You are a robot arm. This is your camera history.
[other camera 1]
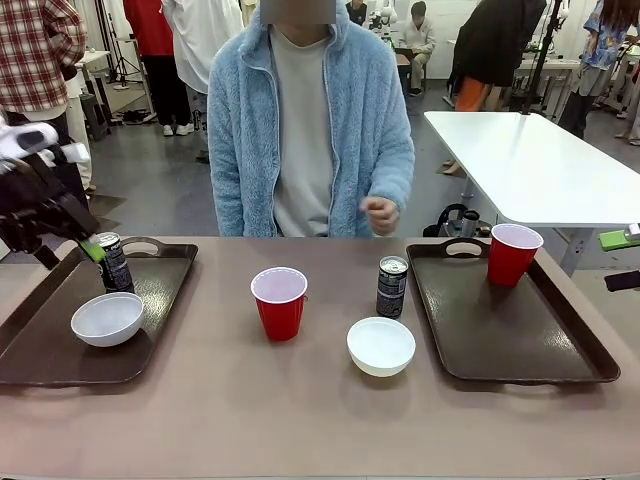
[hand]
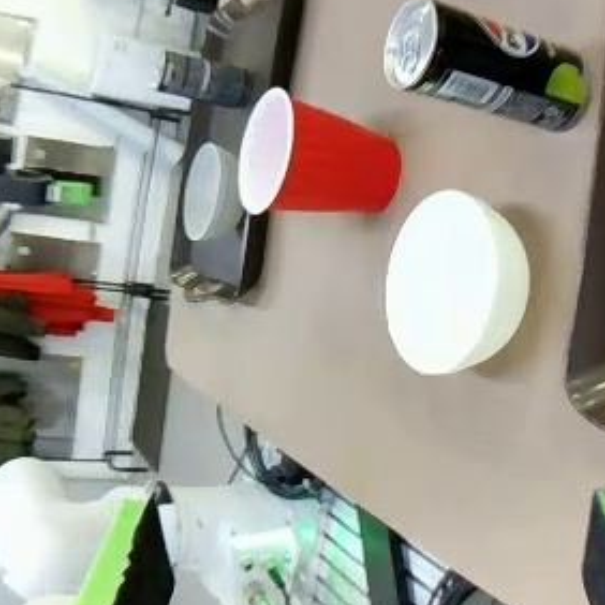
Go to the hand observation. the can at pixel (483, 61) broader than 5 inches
no
